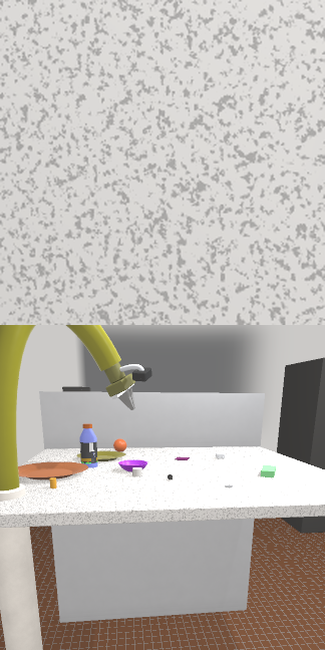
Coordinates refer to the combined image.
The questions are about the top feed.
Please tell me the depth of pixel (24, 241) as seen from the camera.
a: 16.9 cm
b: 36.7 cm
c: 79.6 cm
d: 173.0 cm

b

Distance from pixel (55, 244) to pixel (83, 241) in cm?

1.4 cm

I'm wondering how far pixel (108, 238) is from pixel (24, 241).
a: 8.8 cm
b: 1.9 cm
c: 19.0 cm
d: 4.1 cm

d

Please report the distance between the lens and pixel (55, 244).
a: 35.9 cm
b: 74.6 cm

a

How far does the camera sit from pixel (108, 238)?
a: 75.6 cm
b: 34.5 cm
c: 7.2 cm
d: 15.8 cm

b

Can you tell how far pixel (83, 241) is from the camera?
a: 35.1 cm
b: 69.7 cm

a

